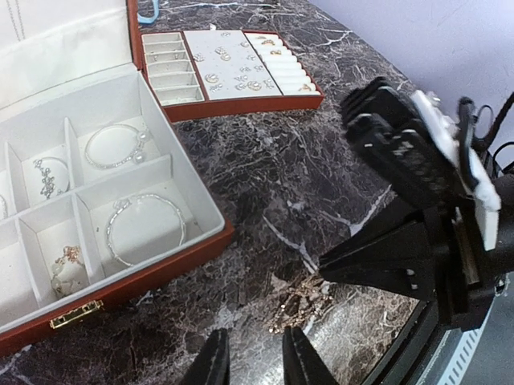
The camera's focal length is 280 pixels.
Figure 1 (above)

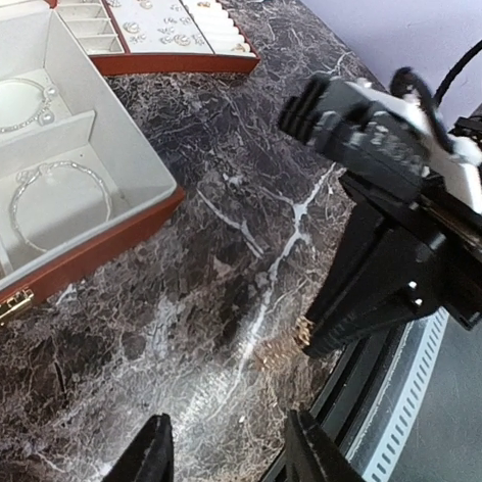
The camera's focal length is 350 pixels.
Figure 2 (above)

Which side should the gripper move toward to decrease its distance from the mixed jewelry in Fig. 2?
left
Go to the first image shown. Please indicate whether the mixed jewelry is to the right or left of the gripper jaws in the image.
left
